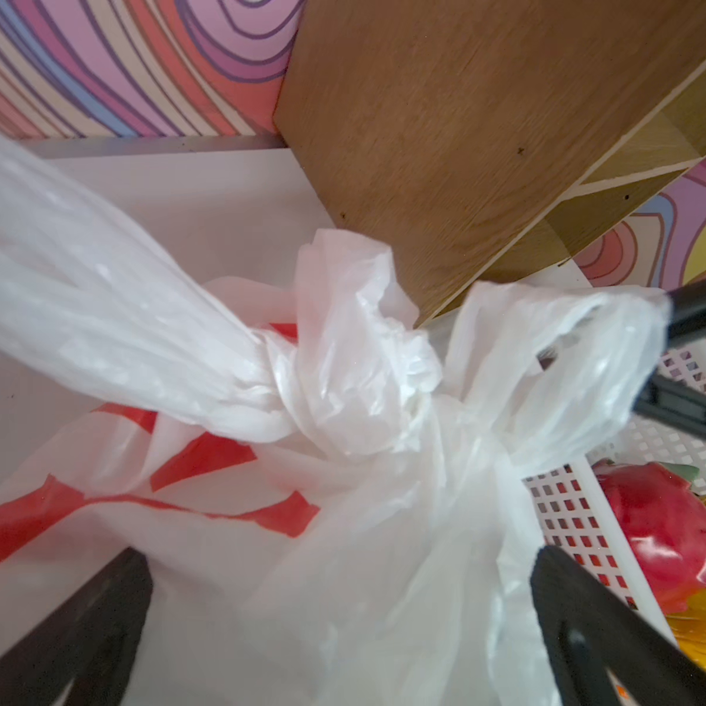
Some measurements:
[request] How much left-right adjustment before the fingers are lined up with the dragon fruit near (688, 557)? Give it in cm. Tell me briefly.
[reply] Just about 22.0 cm to the right.
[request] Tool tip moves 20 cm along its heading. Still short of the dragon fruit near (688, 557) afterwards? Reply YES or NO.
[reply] NO
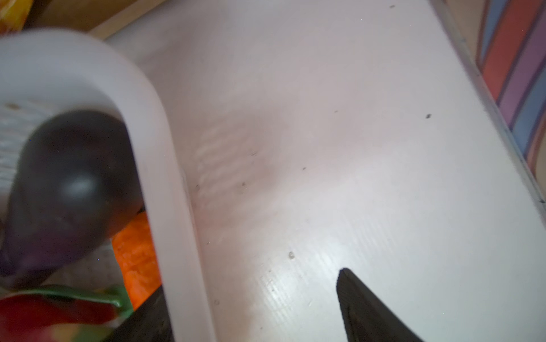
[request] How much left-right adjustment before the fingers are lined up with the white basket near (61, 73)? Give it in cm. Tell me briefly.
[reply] Just about 6.7 cm to the left.
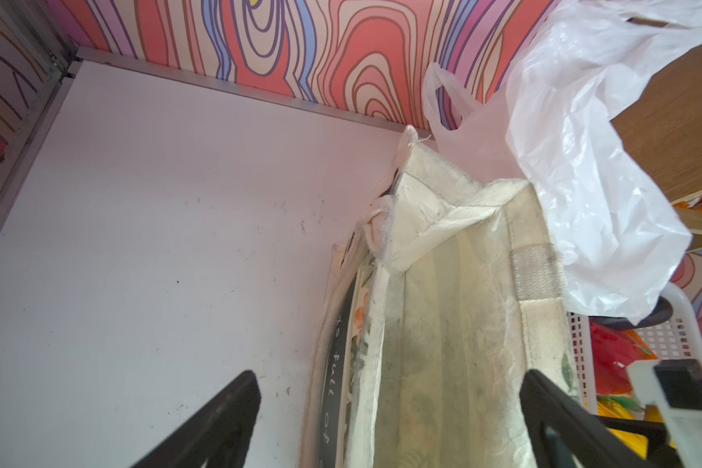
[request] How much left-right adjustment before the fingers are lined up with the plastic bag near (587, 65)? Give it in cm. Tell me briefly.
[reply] Just about 15.0 cm to the right.
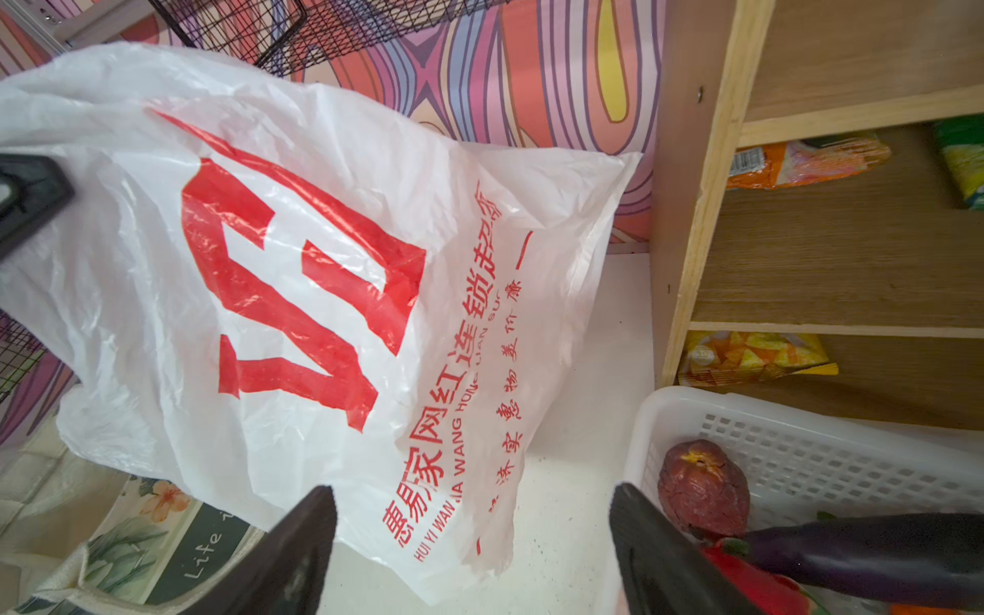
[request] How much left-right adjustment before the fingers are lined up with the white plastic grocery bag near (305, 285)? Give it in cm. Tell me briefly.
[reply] Just about 6.8 cm to the left.
